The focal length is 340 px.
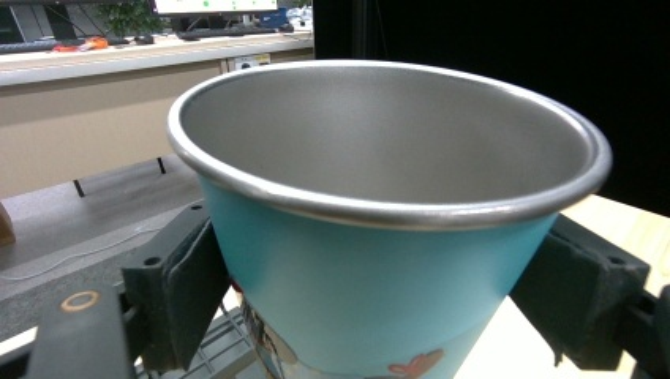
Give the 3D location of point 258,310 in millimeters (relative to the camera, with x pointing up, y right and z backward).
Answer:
(-24, -15, -69)

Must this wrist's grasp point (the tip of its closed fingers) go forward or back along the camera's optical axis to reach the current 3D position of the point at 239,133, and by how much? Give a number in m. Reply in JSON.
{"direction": "back", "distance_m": 0.018}

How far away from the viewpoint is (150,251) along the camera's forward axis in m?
0.069

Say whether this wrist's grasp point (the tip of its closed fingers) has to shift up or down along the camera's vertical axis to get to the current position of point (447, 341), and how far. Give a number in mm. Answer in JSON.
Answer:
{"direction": "down", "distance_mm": 22}

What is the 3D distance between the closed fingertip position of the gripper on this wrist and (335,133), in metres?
0.030

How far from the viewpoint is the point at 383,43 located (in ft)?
4.341

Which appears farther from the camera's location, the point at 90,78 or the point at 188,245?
the point at 90,78

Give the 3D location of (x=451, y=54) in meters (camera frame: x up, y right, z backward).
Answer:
(0.433, 0.379, -1.097)

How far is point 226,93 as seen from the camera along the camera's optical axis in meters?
0.089

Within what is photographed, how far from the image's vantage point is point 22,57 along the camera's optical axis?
1140mm

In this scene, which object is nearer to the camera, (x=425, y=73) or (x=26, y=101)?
(x=425, y=73)

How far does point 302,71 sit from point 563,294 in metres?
0.090

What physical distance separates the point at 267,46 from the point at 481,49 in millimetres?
959

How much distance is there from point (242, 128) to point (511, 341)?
0.913ft

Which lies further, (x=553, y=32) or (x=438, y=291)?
(x=553, y=32)

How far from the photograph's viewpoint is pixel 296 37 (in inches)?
66.47

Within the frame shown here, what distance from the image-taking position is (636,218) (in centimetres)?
41.3

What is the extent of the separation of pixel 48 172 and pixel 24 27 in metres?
3.308

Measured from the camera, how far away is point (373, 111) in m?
0.121

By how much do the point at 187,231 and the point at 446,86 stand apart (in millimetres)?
84

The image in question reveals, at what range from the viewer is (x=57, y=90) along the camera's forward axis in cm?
116.7

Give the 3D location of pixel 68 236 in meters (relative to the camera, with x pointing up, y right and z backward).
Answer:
(-0.214, -1.200, -1.538)

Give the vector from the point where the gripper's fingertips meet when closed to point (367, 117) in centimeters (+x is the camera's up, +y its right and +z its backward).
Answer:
(3.2, 0.1, -1.0)

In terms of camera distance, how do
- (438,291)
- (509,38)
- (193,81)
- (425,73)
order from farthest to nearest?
(193,81) > (509,38) > (425,73) > (438,291)

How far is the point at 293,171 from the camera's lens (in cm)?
11.7

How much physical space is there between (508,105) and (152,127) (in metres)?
1.564

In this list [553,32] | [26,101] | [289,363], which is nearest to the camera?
[289,363]
